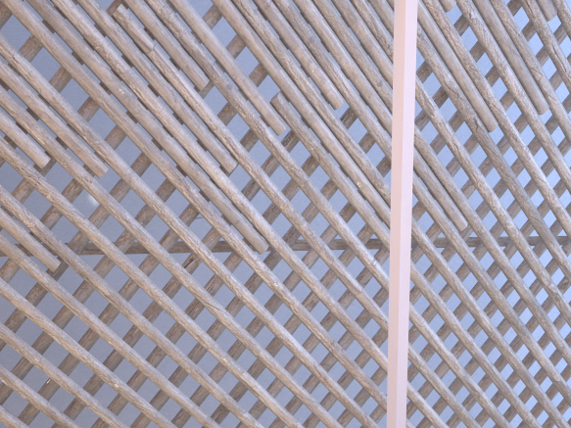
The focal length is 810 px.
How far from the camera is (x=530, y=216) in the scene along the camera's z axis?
8.52ft

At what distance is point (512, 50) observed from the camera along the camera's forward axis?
2.55m

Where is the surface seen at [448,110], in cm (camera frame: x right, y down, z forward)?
(67, -39, 378)

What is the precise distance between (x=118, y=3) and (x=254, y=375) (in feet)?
2.92

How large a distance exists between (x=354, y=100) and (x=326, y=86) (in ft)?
0.27

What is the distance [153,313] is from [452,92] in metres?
1.00

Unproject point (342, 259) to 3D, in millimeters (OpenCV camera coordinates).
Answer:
(158, 117, 2418)

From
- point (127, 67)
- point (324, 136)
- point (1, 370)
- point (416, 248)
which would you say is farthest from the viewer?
point (416, 248)

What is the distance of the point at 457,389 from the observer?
8.40 ft

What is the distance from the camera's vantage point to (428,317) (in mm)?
2520

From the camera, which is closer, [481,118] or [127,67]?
[127,67]

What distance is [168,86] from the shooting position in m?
2.19

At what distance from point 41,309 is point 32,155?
4.48 ft

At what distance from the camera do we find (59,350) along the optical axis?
3.30m

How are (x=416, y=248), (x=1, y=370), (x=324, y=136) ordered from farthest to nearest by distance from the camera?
(x=416, y=248) → (x=324, y=136) → (x=1, y=370)

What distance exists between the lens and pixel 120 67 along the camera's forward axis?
2.14 m

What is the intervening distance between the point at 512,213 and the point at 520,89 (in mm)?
320

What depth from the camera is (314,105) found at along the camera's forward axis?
233 centimetres

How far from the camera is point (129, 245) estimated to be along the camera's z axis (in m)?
2.19

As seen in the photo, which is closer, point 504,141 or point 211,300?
point 211,300

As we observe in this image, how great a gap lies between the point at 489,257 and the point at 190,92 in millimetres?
2027

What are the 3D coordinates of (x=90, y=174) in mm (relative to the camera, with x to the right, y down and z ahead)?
(-460, -76, 2163)
